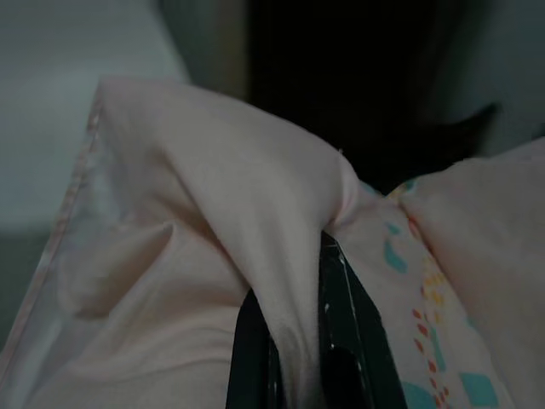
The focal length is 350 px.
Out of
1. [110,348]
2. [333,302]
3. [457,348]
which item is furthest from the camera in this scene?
[457,348]

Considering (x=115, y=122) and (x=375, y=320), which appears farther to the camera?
(x=115, y=122)

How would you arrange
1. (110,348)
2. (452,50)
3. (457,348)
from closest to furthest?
(110,348) < (457,348) < (452,50)

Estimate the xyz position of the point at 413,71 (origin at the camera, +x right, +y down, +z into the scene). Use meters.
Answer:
(0.351, -0.337, 0.879)

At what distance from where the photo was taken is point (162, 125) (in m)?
0.11

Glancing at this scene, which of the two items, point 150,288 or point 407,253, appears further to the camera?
point 407,253

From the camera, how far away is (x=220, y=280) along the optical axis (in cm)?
10.2

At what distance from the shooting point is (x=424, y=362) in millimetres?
125

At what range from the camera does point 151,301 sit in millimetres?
102

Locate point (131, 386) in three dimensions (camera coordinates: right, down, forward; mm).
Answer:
(-41, 52, 97)

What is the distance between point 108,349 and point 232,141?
0.07 m

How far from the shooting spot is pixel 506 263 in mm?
186

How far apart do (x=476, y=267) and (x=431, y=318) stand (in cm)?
6.2

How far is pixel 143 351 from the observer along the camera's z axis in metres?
0.10

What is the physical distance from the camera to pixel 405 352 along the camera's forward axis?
119mm

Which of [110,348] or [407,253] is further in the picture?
[407,253]

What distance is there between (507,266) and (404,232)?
0.181 ft

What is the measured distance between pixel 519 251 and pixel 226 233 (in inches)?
7.17

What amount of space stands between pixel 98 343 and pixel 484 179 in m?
0.24

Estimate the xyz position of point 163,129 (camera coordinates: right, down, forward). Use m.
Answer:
(-0.035, -0.023, 0.110)

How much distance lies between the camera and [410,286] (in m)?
0.16

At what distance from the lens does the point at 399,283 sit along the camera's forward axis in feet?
0.49

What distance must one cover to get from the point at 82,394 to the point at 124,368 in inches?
0.62
